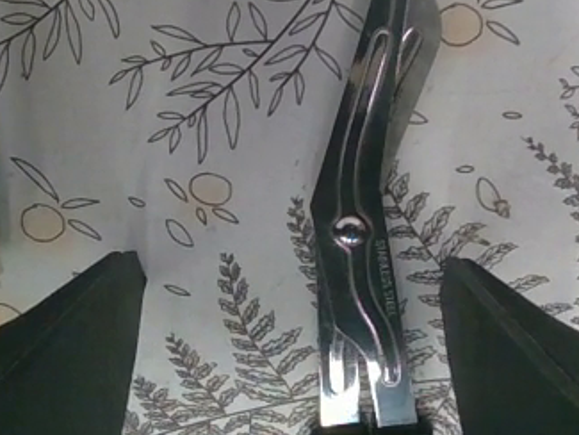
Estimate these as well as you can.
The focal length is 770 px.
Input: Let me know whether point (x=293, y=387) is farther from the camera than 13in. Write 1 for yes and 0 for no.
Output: 0
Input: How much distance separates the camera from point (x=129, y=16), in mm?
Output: 139mm
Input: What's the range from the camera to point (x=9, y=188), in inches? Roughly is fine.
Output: 6in
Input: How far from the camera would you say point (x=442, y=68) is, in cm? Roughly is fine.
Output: 14cm
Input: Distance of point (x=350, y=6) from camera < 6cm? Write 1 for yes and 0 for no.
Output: 0
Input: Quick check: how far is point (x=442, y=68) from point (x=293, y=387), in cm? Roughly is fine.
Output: 7cm
